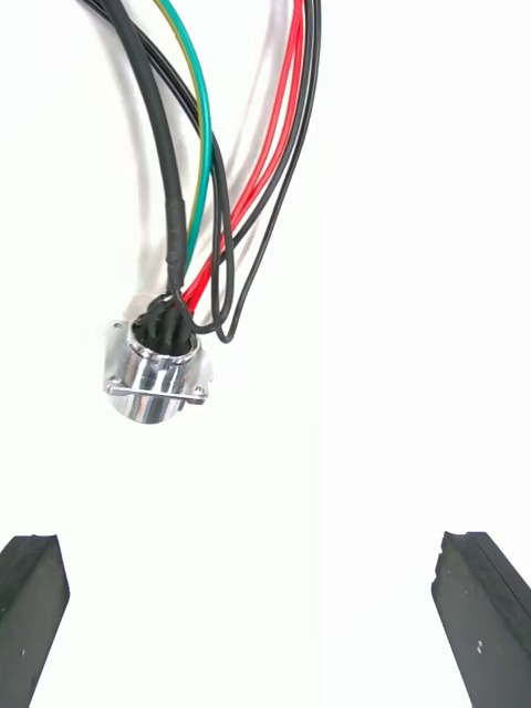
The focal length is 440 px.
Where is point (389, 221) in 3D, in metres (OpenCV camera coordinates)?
(0.047, -0.048, 0.158)

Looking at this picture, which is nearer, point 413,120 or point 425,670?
point 413,120

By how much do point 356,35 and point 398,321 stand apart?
9.8 centimetres

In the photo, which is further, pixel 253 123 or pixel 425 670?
pixel 425 670

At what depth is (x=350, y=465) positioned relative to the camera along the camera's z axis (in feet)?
0.628

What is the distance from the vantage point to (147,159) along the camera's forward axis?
0.139m

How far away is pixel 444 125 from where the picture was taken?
15.0 centimetres

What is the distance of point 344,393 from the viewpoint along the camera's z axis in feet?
0.587

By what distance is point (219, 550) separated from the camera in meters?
0.195

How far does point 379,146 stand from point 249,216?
5.2 cm

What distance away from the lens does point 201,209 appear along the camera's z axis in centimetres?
13.1

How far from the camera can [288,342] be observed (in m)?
0.168

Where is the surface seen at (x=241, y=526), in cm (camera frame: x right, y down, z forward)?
(-0.9, 7.7, 19.3)

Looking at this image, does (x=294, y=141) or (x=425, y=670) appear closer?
(x=294, y=141)

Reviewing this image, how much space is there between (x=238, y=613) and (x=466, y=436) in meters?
0.138

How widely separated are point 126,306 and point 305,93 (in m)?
0.090

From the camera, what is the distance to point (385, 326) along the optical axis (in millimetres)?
172

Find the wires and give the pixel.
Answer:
(204, 167)
